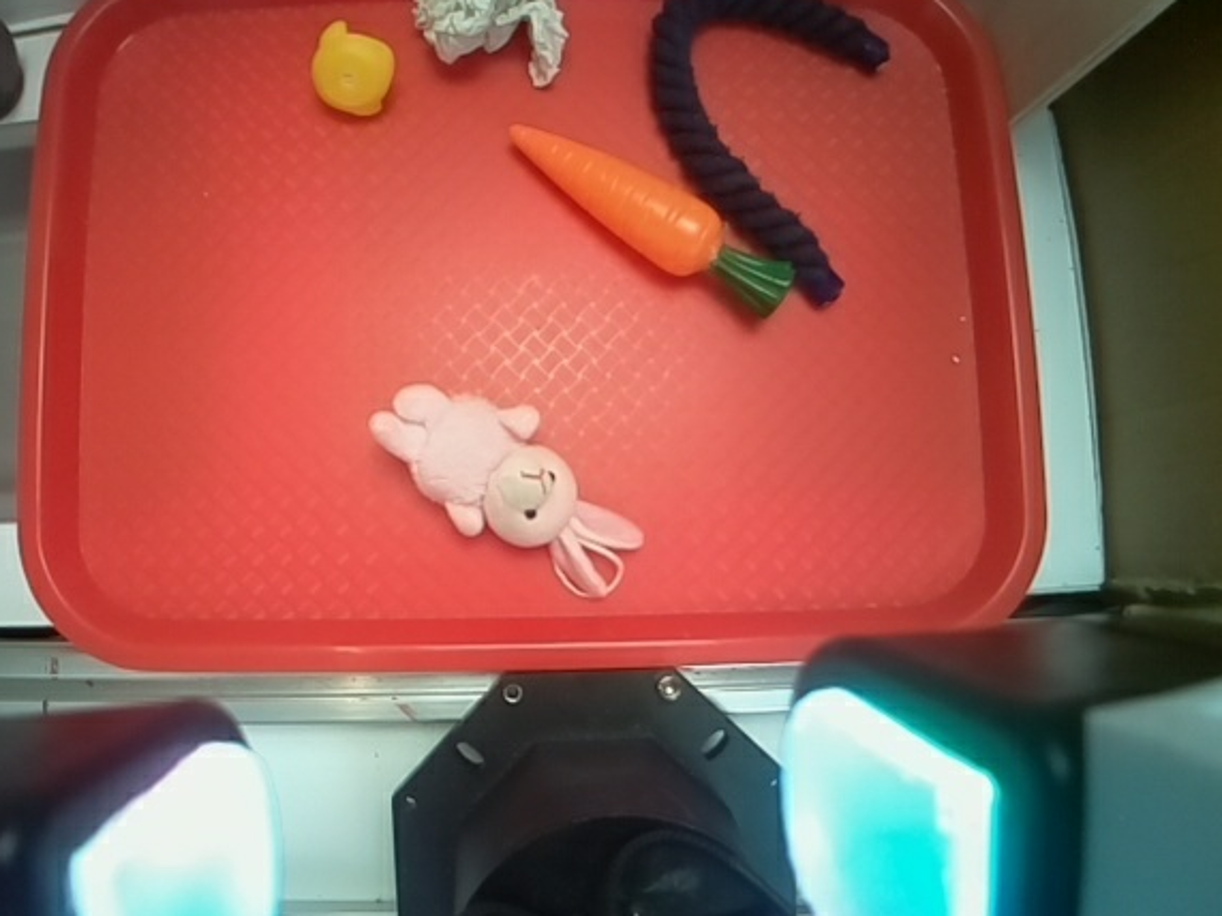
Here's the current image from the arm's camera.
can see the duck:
YES
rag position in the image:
(489, 13)
